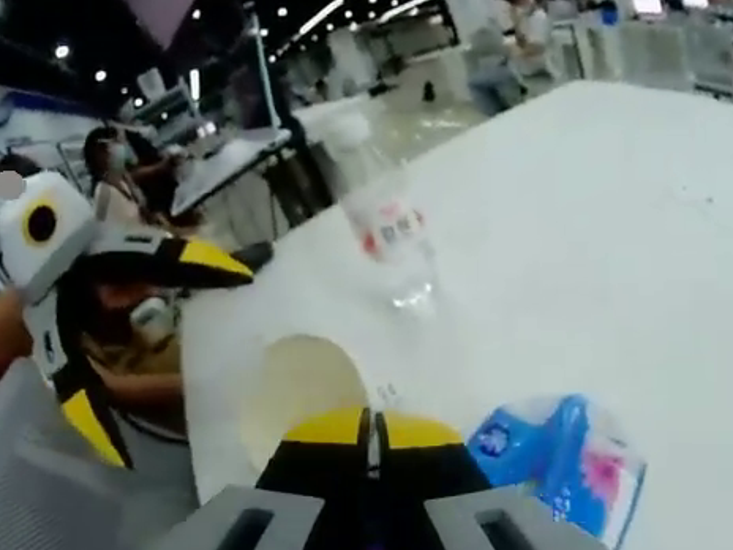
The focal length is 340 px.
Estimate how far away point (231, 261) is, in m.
0.193
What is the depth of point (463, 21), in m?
3.873
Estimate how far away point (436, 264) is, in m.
0.348
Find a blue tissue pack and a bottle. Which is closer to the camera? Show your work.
Blue tissue pack: at (561, 449), depth ~ 11.1 cm
Bottle: at (386, 220), depth ~ 26.0 cm
Depths: 11.1 < 26.0
Closer to the camera: blue tissue pack
